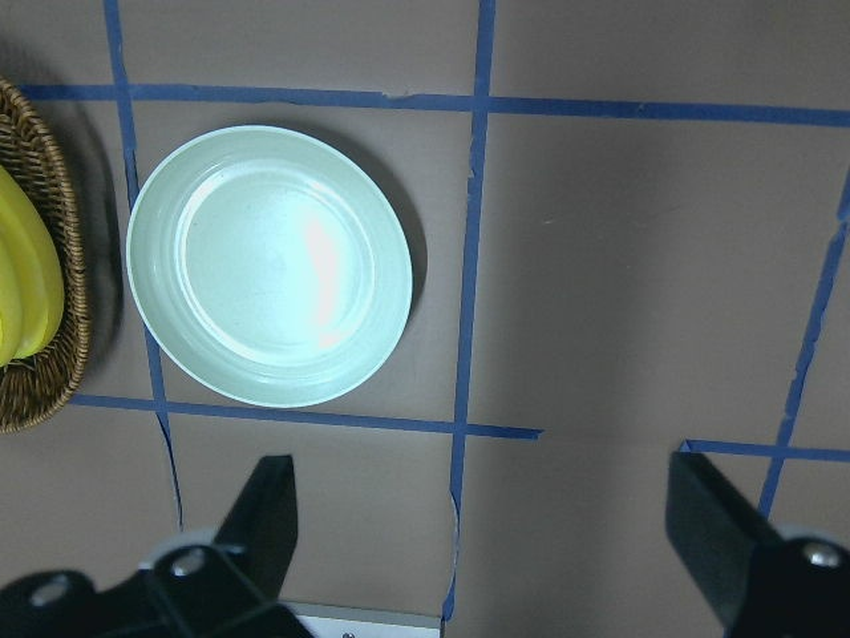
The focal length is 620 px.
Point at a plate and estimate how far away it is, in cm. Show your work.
Location: (270, 273)
Opposite edges: (128, 266), (411, 266)
Apparent size = 411 - 128 = 283 px
True size: about 19.7 cm
Distance = focal length * true size / apparent size = 620 * 19.7 / 283 = 43.2 cm
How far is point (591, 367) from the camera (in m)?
0.452
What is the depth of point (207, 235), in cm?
43.6
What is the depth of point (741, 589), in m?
0.108
